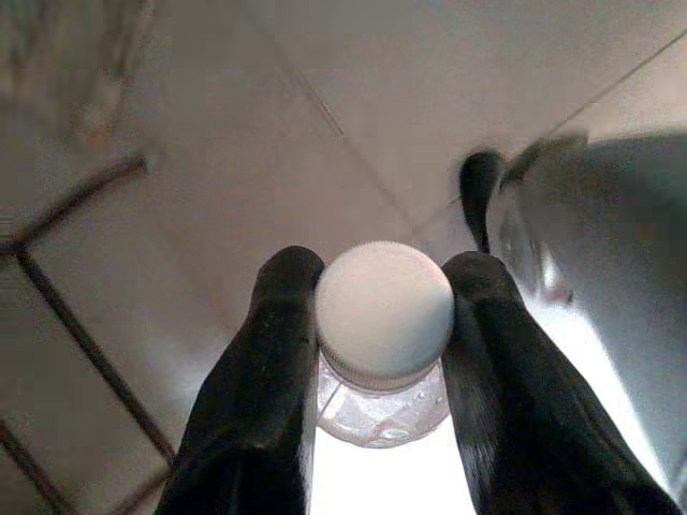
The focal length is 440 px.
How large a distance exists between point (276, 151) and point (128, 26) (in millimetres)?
283

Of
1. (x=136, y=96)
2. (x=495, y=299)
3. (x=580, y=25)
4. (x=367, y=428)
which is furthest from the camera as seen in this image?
(x=136, y=96)

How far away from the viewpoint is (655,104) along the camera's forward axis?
21.39 inches

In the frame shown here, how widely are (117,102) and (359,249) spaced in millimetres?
719

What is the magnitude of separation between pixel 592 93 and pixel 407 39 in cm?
24.8

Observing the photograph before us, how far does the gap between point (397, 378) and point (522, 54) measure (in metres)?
0.590

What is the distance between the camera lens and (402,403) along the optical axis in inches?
3.97

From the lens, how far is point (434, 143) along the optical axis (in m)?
0.595

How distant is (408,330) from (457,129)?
1.812 ft

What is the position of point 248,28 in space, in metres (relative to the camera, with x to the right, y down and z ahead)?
(-0.140, -0.315, 0.600)

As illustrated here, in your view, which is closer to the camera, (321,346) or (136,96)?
(321,346)

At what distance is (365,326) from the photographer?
8.2 cm

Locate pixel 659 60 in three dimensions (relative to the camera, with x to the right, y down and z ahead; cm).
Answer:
(38.2, -24.1, 53.6)

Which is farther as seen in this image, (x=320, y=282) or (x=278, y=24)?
(x=278, y=24)

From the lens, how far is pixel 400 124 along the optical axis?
0.595m

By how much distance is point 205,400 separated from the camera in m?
0.062

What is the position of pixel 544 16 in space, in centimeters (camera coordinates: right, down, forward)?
(24.7, -30.3, 54.9)

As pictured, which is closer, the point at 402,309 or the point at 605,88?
the point at 402,309

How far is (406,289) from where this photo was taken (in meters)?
0.085

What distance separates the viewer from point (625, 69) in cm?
54.8

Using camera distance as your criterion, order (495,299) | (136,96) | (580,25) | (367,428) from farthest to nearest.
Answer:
1. (136,96)
2. (580,25)
3. (367,428)
4. (495,299)

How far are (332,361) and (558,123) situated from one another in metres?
0.585

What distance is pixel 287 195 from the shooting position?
651 mm
